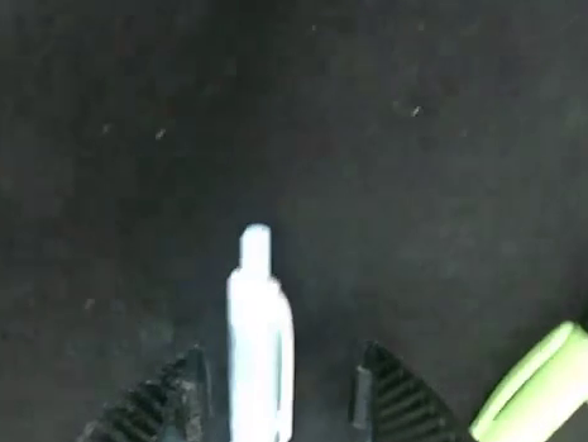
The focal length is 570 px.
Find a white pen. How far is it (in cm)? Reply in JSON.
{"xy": [258, 310], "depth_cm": 13.1}
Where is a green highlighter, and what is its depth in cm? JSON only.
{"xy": [535, 390], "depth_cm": 14.3}
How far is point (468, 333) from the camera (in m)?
0.14
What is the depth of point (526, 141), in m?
0.12
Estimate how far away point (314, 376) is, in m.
0.15
